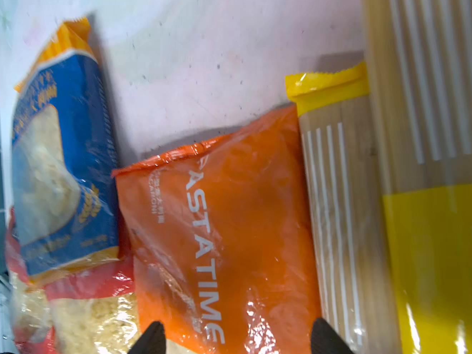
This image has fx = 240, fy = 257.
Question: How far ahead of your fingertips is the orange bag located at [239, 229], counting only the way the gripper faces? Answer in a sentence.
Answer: The orange bag located at [239, 229] lies ahead of the gripper tips, along the gripper axis, by 0.066 m.

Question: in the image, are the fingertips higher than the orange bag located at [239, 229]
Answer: No.

